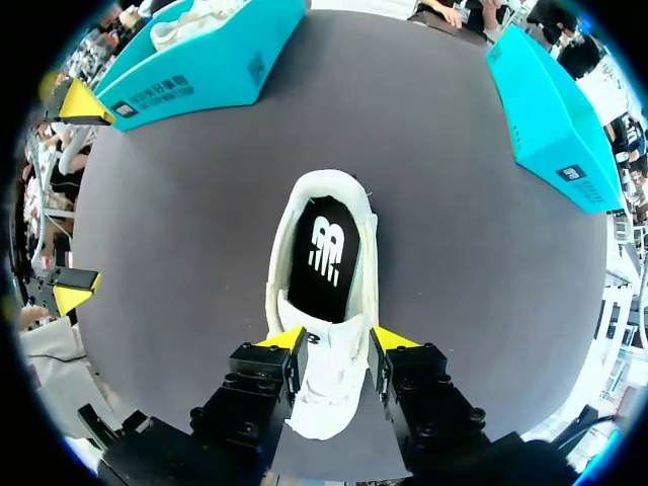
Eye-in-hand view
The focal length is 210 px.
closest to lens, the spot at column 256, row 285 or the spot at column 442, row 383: spot at column 442, row 383
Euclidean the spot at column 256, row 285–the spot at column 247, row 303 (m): 0.026
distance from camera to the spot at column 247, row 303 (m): 0.229
